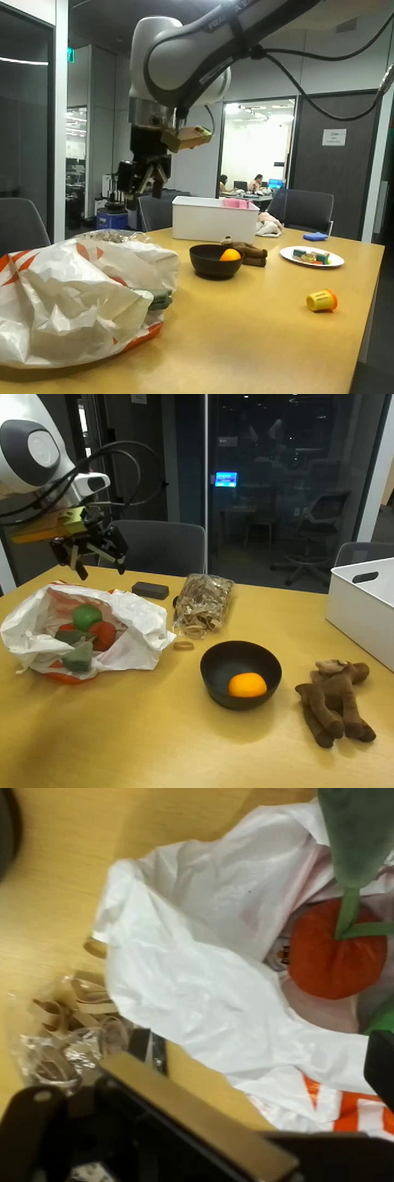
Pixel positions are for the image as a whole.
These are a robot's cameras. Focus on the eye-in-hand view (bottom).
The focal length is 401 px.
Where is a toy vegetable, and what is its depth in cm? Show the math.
Location: (335, 952)
Opposite edges: (294, 922), (370, 985)
Apparent size = √((370 - 294)² + (985 - 922)²) = 99 px
True size ≈ 8.3 cm
Depth = focal length × true size / apparent size = 401 × 8.3 / 99 = 33.6 cm
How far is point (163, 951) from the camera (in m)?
0.295
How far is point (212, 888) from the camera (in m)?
0.377
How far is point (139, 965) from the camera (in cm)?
31.0
